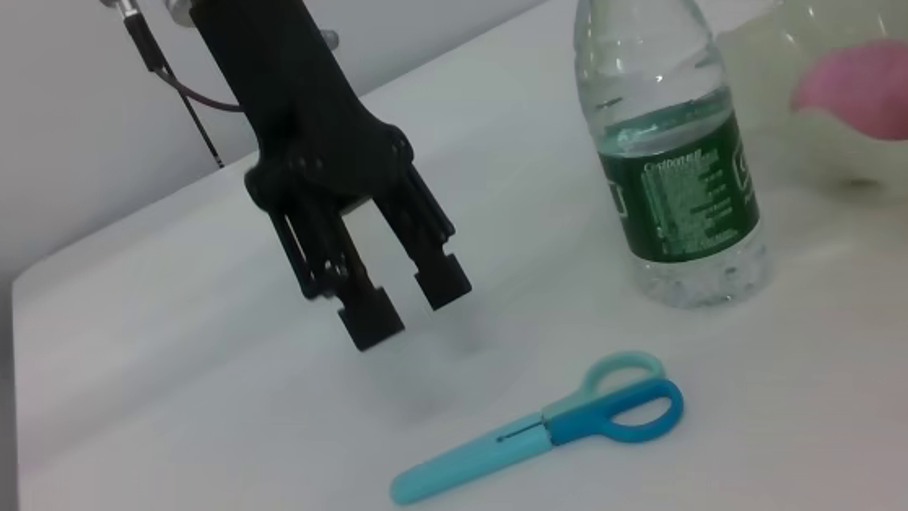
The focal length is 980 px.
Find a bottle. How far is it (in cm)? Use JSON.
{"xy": [650, 65], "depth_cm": 39.1}
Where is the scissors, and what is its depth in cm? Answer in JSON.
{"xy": [588, 412], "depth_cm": 39.7}
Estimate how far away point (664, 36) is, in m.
0.389
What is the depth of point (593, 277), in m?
0.499
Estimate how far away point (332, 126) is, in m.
0.382
